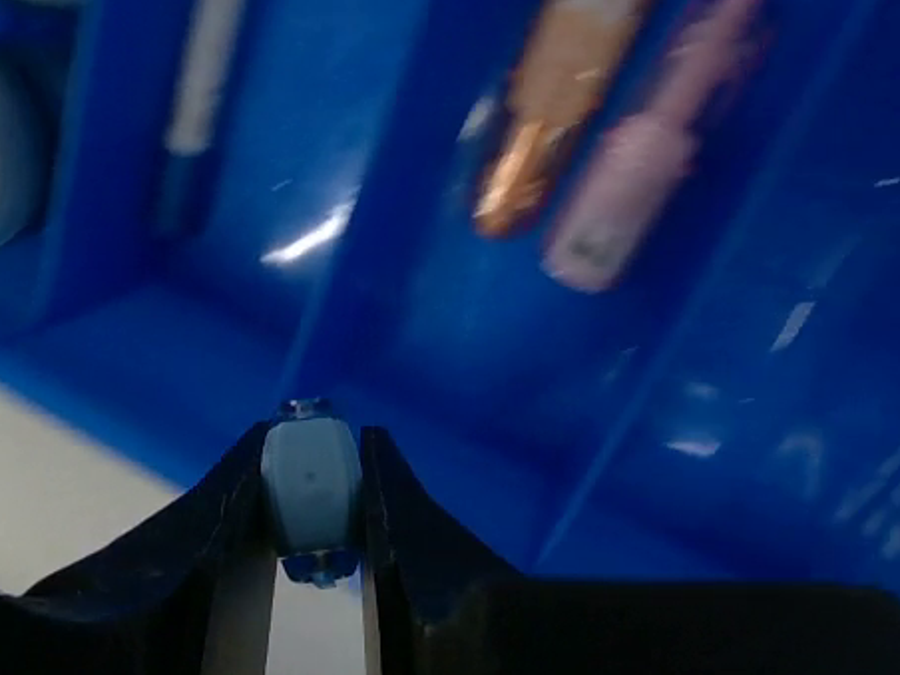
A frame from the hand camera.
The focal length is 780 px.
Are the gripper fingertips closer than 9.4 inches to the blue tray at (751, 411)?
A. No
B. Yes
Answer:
B
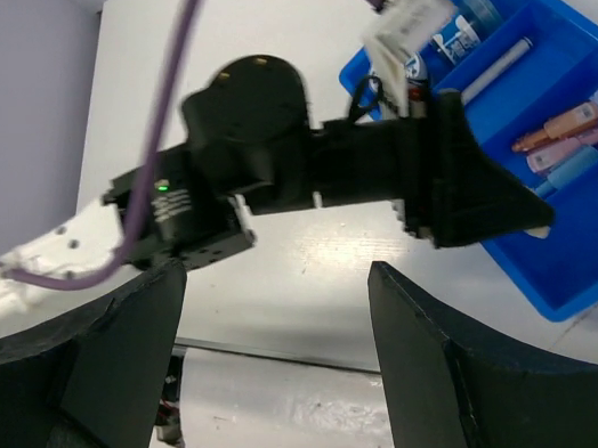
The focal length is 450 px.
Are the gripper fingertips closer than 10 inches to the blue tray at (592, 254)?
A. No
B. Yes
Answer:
A
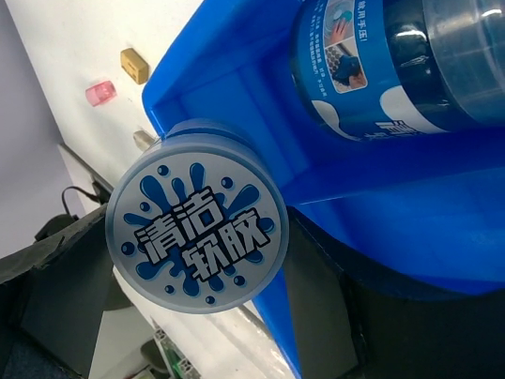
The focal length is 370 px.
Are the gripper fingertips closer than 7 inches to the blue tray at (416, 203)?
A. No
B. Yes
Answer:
B
